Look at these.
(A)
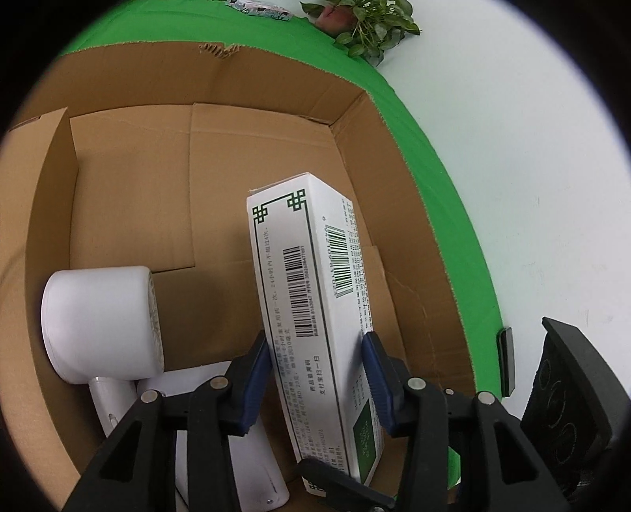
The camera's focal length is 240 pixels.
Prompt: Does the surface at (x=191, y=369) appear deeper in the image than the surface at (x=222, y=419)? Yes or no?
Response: yes

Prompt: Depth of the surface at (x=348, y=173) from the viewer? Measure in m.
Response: 0.248

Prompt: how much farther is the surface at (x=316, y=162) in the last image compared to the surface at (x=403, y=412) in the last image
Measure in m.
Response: 0.147

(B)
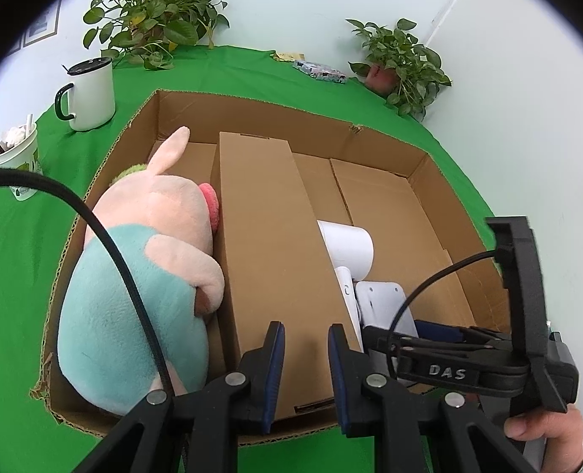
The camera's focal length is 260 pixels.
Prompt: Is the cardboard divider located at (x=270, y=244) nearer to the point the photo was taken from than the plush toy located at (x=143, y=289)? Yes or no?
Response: no

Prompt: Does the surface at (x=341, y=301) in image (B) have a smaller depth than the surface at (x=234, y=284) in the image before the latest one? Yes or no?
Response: no

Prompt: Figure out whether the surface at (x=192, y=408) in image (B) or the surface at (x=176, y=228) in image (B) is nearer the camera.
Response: surface at (x=192, y=408) in image (B)

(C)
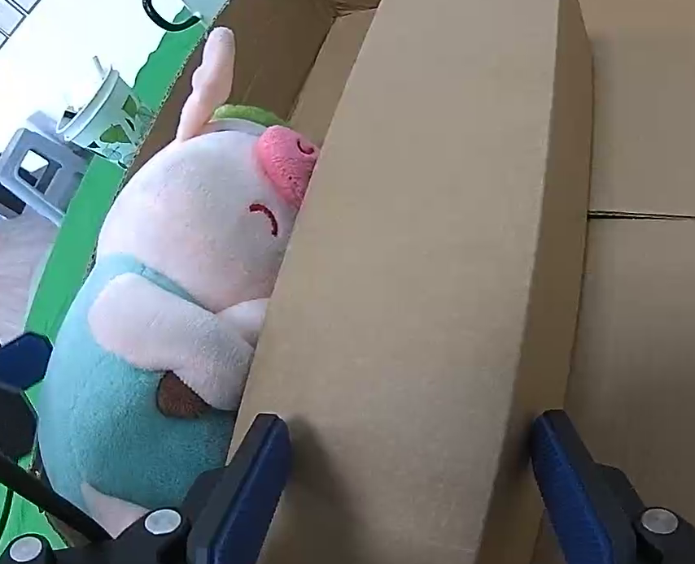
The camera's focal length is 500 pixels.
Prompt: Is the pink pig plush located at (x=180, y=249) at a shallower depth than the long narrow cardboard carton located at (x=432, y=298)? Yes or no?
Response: no

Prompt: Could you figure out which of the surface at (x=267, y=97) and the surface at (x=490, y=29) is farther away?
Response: surface at (x=267, y=97)

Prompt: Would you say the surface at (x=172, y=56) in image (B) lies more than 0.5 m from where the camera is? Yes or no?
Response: yes

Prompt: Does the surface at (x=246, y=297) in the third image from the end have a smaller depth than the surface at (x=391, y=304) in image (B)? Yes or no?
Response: yes

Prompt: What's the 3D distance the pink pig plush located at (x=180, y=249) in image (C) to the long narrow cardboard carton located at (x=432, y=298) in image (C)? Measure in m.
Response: 0.089

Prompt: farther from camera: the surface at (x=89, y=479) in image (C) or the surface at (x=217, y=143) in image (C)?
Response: surface at (x=217, y=143) in image (C)

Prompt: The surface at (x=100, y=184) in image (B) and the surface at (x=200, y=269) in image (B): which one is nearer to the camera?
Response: surface at (x=200, y=269) in image (B)

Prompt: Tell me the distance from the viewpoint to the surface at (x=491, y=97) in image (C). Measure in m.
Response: 0.147

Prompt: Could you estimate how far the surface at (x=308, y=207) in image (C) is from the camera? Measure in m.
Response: 0.166

